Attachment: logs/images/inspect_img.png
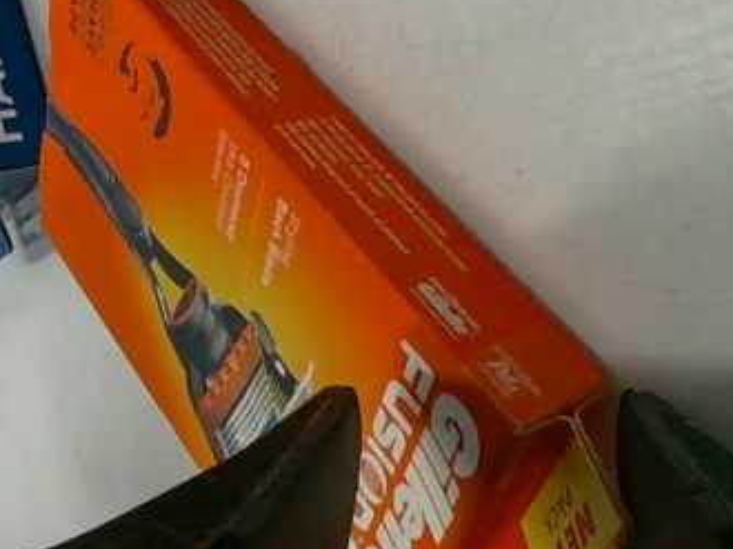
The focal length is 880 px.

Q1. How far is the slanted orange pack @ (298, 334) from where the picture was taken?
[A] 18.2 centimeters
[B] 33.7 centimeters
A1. A

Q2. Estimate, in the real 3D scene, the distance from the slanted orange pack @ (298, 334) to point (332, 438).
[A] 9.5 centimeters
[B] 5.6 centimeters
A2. B

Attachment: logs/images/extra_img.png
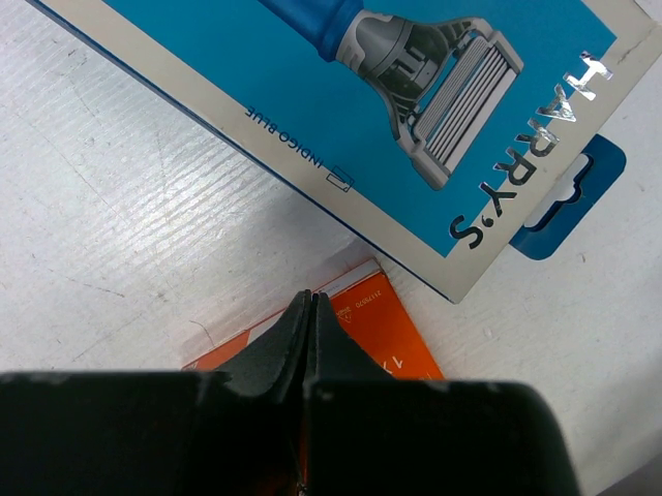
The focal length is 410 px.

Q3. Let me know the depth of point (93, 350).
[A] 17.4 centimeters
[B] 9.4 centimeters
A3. A

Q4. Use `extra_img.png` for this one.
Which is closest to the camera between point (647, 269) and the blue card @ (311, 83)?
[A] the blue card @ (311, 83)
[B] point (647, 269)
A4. A

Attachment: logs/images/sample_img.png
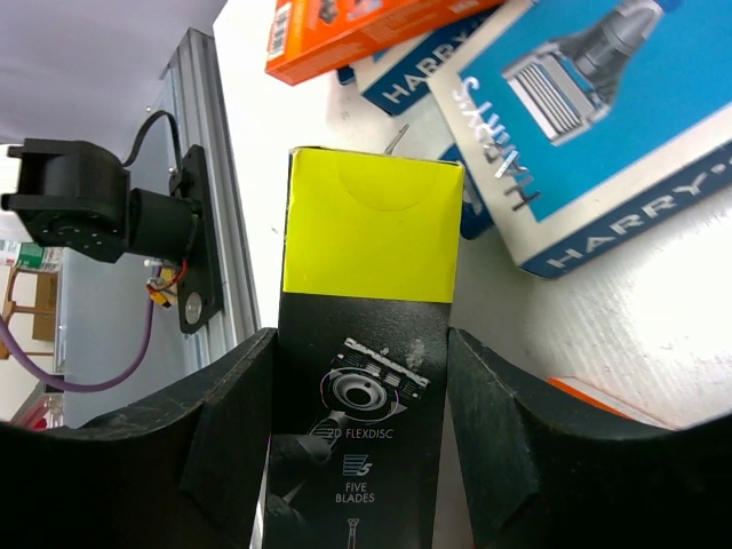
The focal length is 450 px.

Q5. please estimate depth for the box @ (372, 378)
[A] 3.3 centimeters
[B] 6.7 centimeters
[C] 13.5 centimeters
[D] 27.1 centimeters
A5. C

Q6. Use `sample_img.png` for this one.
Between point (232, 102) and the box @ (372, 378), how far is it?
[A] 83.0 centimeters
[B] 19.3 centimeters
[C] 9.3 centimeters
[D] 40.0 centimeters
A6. D

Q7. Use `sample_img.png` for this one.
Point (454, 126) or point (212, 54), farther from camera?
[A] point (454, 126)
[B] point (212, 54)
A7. B

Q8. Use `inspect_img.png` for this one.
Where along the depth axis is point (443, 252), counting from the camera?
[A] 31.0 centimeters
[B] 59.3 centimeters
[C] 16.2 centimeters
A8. C

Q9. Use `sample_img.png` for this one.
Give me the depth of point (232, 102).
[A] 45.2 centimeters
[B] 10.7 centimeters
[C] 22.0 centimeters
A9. A

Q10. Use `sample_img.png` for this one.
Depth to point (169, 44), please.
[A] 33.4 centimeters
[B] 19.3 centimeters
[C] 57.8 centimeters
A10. C

